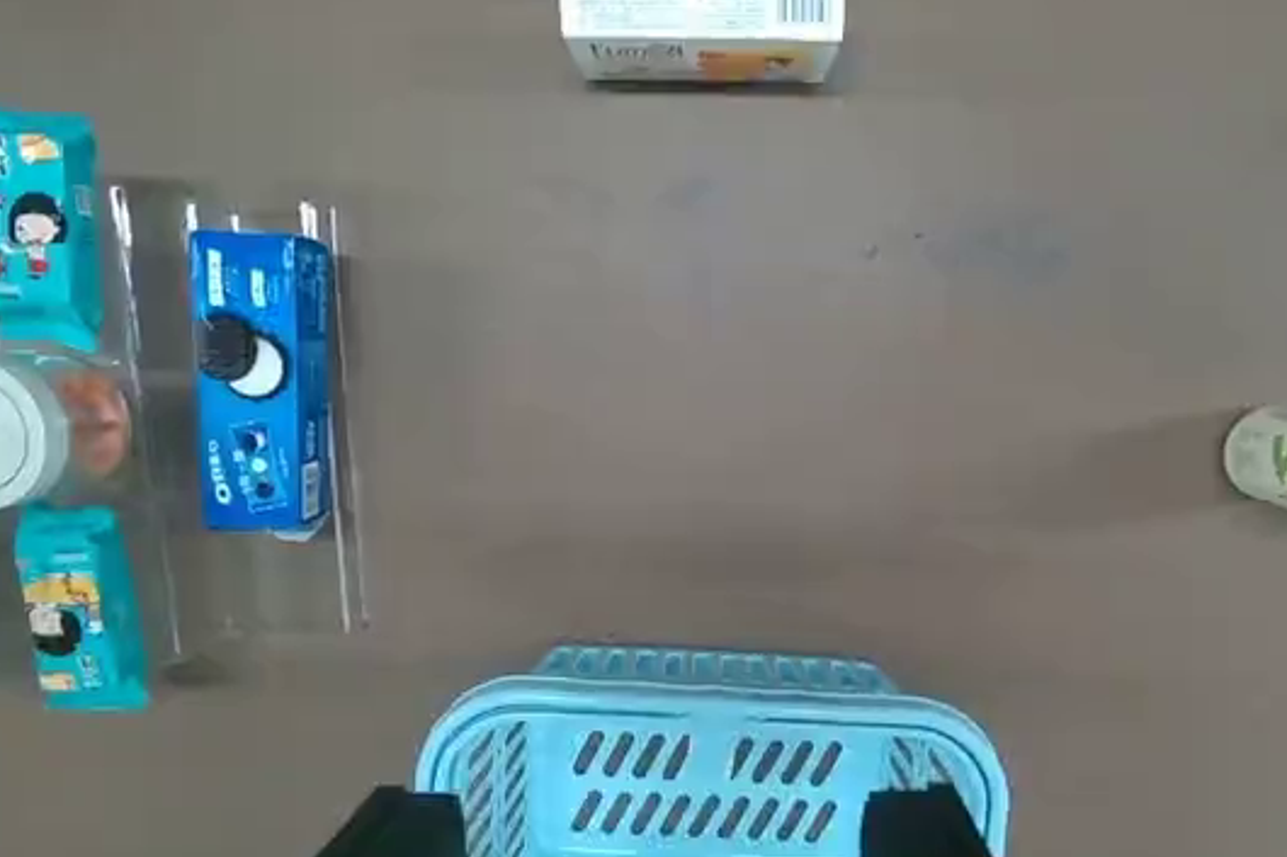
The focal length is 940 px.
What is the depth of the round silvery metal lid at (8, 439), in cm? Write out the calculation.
Actual size ≈ 7.5 cm
Opposite edges: (8, 358), (8, 506)
Size in the image = 506 - 358 = 148 px
Distance from the camera = focal length × actual size / size in the image = 940 × 7.5 / 148 = 47.6 cm
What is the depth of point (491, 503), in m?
0.655
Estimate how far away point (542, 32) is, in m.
0.603
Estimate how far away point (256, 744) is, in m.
0.683
